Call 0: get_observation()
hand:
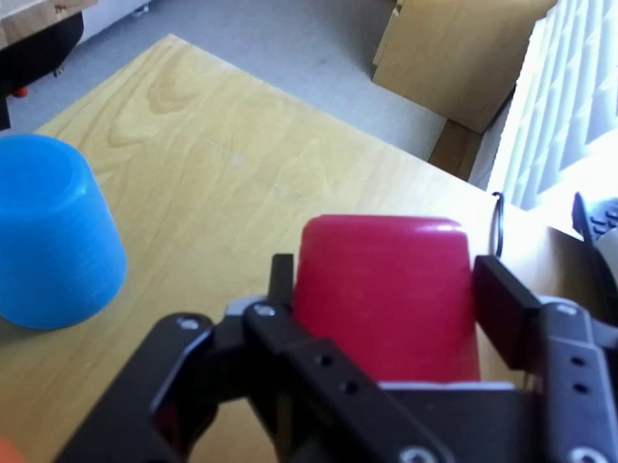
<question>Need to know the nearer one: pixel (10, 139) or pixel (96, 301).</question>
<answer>Pixel (10, 139).</answer>
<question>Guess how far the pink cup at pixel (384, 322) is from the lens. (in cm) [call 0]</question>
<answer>About 14.9 centimeters.</answer>
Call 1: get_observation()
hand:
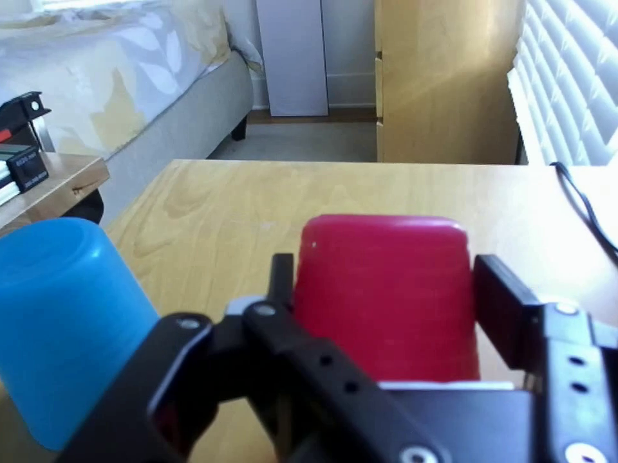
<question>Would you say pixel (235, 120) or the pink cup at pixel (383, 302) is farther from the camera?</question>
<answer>Pixel (235, 120).</answer>
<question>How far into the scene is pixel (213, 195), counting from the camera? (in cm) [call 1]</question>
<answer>About 37.8 centimeters.</answer>
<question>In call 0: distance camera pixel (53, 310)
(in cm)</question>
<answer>About 24.2 centimeters.</answer>
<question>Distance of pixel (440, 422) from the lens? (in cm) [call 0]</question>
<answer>About 8.8 centimeters.</answer>
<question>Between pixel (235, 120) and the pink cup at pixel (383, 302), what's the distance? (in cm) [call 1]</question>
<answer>About 237.9 centimeters.</answer>
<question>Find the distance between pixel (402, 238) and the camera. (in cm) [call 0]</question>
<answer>About 15.5 centimeters.</answer>
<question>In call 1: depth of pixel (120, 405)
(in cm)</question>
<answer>About 8.7 centimeters.</answer>
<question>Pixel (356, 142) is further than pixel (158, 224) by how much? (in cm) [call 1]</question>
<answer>About 205.3 centimeters.</answer>
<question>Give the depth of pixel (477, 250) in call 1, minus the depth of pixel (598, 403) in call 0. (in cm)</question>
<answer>20.5 centimeters.</answer>
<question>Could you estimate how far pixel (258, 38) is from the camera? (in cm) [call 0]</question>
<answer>About 190.0 centimeters.</answer>
